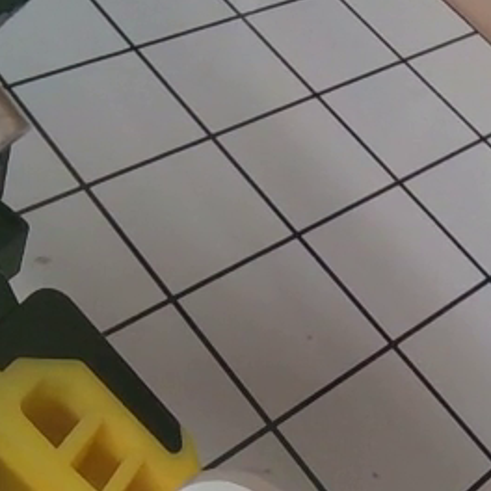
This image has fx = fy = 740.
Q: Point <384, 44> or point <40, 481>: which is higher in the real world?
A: Point <40, 481>
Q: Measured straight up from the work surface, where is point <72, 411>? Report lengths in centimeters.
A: 26.0cm
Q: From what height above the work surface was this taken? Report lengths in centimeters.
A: 38.5cm
